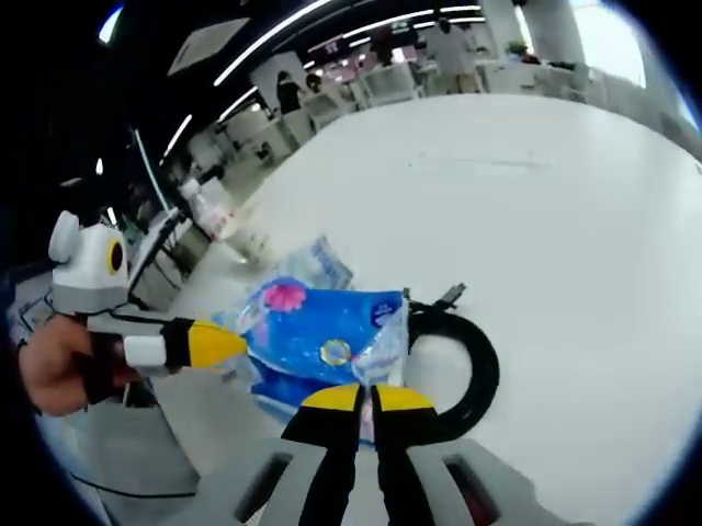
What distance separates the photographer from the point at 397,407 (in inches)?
3.23

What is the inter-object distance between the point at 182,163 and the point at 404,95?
13.362 ft

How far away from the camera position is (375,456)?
141 mm

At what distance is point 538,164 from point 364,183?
303 mm

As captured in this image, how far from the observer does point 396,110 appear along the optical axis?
679 mm

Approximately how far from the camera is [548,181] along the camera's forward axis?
233 millimetres

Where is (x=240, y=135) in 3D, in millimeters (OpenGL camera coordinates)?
(-2317, 2684, -3477)

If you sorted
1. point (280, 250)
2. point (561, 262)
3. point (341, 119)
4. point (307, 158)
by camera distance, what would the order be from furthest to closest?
point (341, 119) > point (307, 158) > point (280, 250) > point (561, 262)

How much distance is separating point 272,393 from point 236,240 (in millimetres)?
227

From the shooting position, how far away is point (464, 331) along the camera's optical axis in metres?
0.168

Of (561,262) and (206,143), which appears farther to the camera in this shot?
(206,143)

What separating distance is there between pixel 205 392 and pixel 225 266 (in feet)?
0.847

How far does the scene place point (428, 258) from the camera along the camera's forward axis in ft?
0.786

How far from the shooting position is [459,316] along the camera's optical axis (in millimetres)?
177

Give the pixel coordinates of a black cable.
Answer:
[466, 367]

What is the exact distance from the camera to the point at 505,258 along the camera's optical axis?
20.1 centimetres

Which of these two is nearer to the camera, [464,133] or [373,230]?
[373,230]

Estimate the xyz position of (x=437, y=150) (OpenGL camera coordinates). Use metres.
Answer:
(0.143, 0.233, -0.379)
